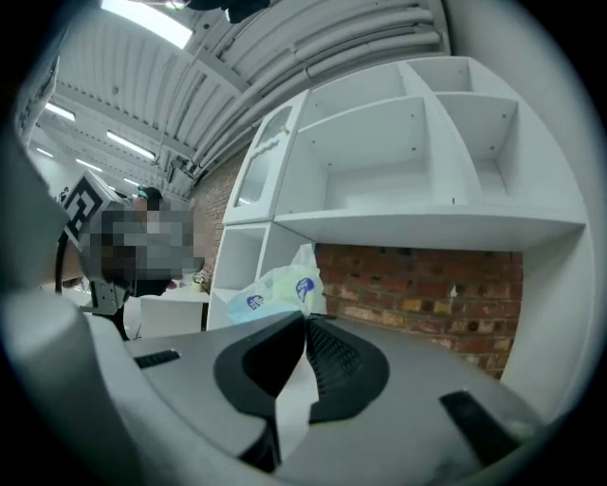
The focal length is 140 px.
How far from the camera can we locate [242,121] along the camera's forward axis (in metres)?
1.19

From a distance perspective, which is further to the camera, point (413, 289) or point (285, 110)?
point (285, 110)

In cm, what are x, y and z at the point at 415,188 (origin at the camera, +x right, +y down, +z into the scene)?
(35.9, -17.2, 37.8)

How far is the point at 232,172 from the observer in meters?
1.53

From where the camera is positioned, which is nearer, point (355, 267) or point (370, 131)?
point (370, 131)

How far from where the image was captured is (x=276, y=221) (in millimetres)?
351

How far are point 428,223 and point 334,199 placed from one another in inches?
15.20

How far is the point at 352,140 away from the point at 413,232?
346mm

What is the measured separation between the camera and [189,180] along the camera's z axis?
2.69 m

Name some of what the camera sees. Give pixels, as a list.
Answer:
- pack (269, 289)

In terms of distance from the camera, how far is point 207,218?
1.63m

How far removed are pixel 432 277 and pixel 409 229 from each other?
268mm

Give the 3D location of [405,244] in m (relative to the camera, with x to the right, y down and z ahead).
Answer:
(0.280, 0.008, 0.349)

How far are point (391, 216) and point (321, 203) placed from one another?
367 mm

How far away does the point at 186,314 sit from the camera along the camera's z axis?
2.635ft

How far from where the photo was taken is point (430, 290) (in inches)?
13.81

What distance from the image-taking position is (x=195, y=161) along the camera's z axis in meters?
1.95

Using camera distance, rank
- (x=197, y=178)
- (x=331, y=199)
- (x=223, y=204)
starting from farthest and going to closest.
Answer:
1. (x=197, y=178)
2. (x=223, y=204)
3. (x=331, y=199)
